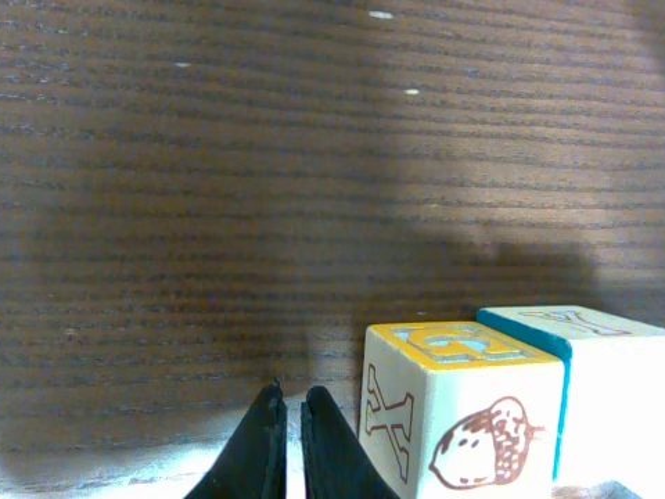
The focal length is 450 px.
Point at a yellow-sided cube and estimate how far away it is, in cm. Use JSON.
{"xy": [462, 387], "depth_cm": 8.0}
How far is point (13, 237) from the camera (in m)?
0.087
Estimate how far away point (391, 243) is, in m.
0.106
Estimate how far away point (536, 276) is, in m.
0.117
